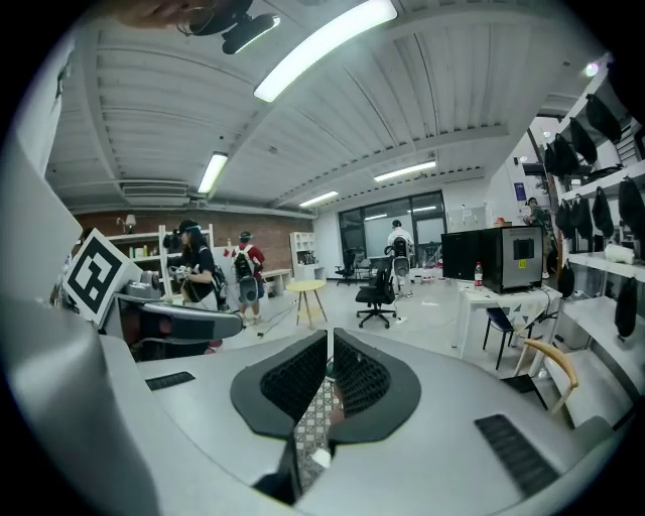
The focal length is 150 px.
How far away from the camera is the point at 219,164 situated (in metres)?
1.619

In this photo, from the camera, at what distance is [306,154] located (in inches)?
93.85

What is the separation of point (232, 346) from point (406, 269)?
10.555 feet

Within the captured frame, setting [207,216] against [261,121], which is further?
[207,216]

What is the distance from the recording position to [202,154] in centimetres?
166.9

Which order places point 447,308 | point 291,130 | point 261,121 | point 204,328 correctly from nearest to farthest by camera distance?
point 204,328, point 261,121, point 291,130, point 447,308

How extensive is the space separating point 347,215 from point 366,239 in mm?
1125

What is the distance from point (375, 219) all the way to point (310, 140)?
132.76 inches

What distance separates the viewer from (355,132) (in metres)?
1.905

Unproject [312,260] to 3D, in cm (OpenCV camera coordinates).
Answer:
(-56.3, 16.7, 534.2)

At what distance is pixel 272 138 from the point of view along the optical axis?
1828 mm

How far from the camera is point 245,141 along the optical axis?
1480 mm

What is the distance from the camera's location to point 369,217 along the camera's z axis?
16.139 feet

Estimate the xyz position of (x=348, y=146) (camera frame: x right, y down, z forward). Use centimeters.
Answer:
(33.0, -186.7, 225.4)

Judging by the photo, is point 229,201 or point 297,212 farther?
point 297,212

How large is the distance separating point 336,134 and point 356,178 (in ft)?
5.890

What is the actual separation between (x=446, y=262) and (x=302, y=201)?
423.0 cm

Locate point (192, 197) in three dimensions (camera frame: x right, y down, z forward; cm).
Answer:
(-305.2, -132.3, 260.7)

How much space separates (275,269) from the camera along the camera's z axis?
4461mm

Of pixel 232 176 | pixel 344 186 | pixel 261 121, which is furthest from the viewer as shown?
pixel 344 186

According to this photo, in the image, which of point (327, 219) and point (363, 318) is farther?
point (327, 219)

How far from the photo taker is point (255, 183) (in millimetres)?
3097

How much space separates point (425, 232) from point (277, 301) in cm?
449.8
